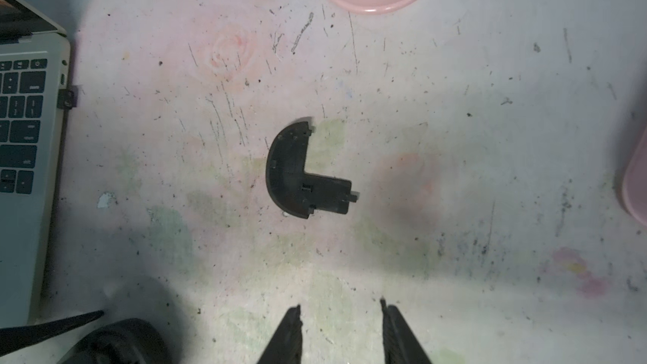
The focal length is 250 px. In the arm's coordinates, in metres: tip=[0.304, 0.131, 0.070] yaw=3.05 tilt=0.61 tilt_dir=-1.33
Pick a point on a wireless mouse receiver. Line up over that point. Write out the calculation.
Wireless mouse receiver: pixel (68, 97)
Going straight down, the gripper lands at: (359, 273)
Offset right in the image ~ -0.231 m
Offset up in the image ~ 0.116 m
Image right, in the arm's axes = (cos(yaw), sin(yaw)) = (cos(3.05), sin(3.05)) = (-0.996, 0.091)
Image up, in the arm's axes = (-sin(yaw), cos(yaw)) = (-0.091, -0.996)
Move = offset right * image right + offset up * image up = -0.231 * (-0.996, 0.091) + 0.116 * (-0.091, -0.996) = (0.220, -0.137) m
Goal = tip + move = (0.304, 0.131) + (0.220, -0.137) = (0.524, -0.006) m
Length of the move = sqrt(0.220**2 + (-0.137)**2) = 0.259 m
Lined up already (within 0.02 m)? 0.259 >= 0.02, so no
